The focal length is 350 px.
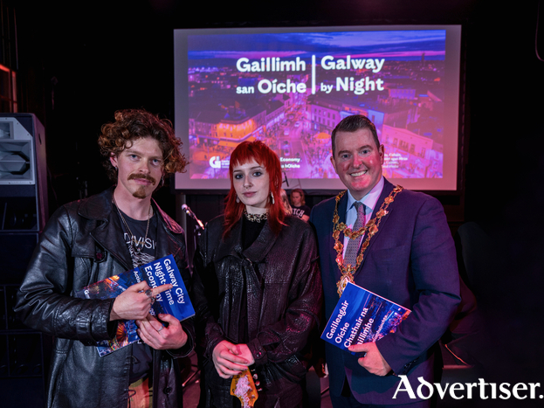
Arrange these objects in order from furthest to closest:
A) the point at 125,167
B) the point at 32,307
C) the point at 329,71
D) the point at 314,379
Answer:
the point at 329,71 → the point at 314,379 → the point at 125,167 → the point at 32,307

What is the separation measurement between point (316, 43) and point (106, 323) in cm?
458

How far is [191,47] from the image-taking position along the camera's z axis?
4.83 meters

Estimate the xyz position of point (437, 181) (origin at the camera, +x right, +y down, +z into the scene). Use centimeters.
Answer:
(229, -32, 494)

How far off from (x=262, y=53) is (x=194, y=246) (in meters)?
2.96

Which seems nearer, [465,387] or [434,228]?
[434,228]

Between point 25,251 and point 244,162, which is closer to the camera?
point 244,162

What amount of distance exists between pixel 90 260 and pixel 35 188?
1382 mm

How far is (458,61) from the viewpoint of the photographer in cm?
480

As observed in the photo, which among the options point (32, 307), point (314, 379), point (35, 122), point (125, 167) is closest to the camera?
point (32, 307)

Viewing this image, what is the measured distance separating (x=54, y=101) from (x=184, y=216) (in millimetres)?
2263

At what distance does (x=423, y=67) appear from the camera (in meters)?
4.81

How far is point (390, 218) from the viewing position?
1550 millimetres

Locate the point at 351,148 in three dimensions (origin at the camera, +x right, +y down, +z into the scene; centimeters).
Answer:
(36, -26, 161)

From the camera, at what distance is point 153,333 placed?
1.36 metres

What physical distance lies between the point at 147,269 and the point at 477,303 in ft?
8.47

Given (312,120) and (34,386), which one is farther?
(312,120)

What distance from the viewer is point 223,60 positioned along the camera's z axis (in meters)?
4.86

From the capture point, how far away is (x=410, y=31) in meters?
4.76

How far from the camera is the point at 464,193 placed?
498 cm

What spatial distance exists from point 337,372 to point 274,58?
4.27 metres

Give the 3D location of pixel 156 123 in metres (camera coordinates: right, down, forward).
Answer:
(-0.56, -0.39, 1.68)

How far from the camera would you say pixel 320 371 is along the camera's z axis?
5.71 feet
